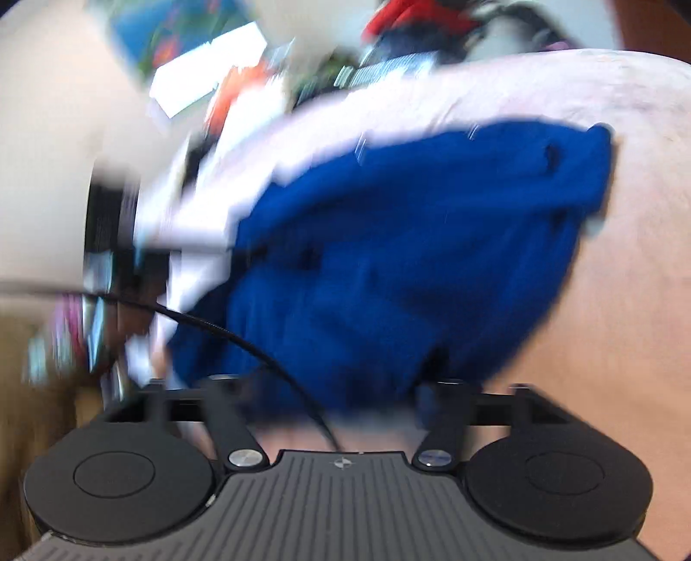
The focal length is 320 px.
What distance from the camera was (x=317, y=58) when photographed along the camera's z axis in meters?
2.137

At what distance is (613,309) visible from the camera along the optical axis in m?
0.123

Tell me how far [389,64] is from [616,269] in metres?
1.151

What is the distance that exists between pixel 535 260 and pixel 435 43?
1828mm

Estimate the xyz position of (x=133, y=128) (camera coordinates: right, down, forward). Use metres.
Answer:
(-1.576, -1.195, 1.824)

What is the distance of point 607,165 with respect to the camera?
0.177 metres

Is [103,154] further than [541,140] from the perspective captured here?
Yes

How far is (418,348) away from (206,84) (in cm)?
278.2

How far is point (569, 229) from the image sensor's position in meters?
0.163

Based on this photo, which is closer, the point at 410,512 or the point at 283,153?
the point at 410,512

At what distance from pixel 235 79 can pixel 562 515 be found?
153.2 centimetres

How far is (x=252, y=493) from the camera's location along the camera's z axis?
46mm

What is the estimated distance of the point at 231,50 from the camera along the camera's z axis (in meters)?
2.045

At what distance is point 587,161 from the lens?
0.605ft

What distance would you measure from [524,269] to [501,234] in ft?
0.103

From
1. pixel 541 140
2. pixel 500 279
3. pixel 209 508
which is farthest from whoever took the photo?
pixel 541 140

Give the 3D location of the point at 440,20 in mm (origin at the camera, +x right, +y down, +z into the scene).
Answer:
(542, -1483, 1265)

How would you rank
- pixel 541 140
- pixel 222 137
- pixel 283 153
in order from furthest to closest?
pixel 222 137
pixel 283 153
pixel 541 140

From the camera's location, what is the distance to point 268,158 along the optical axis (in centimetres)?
58.4

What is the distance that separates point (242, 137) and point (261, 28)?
2.140m

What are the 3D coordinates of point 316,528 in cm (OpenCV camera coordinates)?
(-0.4, 3.7, 3.9)

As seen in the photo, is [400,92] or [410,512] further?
[400,92]

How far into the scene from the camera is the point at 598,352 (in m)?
0.115
